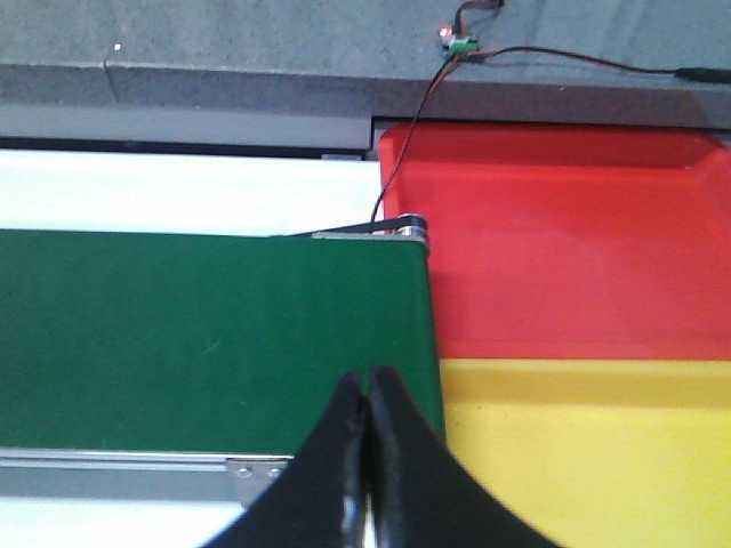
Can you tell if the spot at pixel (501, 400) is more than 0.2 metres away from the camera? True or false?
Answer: True
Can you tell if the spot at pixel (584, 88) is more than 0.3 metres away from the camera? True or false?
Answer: True
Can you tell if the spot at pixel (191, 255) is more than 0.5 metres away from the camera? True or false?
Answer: False
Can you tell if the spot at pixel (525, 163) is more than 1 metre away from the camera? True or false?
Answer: False
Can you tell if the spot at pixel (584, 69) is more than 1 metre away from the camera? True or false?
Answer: False
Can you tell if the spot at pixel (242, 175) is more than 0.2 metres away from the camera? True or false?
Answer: True
